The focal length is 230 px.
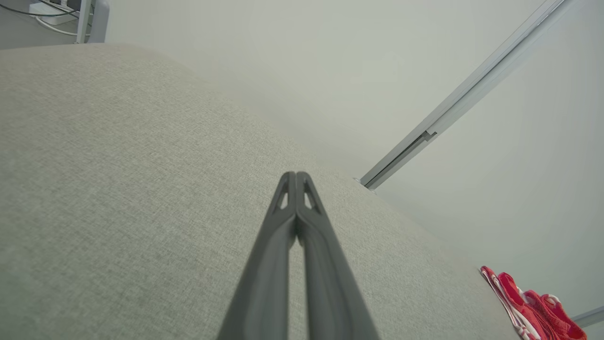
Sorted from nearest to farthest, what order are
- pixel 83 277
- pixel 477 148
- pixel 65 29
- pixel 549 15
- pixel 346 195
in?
pixel 83 277 < pixel 346 195 < pixel 549 15 < pixel 477 148 < pixel 65 29

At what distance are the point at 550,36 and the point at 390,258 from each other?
2.217 ft

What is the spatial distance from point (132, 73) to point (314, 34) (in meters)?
0.457

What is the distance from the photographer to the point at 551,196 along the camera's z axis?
698 mm

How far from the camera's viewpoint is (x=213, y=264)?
18.7cm

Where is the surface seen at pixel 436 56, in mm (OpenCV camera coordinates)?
(345, -274, 585)

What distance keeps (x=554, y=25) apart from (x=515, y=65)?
11.4cm

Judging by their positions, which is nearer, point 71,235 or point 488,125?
point 71,235

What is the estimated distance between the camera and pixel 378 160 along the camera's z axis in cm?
75.4

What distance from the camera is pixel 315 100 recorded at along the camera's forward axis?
696 mm

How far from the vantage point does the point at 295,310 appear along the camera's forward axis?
19.3 cm

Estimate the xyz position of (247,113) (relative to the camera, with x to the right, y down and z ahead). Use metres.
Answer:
(-0.096, -0.090, 0.416)

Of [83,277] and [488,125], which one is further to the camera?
[488,125]

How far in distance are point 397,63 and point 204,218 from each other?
0.612m

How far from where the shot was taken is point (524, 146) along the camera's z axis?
2.113 feet

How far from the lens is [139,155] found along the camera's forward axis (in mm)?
220

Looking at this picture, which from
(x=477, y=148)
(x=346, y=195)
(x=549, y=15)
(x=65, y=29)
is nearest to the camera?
(x=346, y=195)

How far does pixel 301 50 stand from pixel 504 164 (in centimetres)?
68.7

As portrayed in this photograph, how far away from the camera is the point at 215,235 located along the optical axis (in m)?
0.205

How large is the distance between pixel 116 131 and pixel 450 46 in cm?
70.3

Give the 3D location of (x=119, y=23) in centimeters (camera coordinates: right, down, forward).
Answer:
(-57.3, -44.2, 69.9)

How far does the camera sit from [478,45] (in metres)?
0.554

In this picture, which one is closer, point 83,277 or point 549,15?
point 83,277
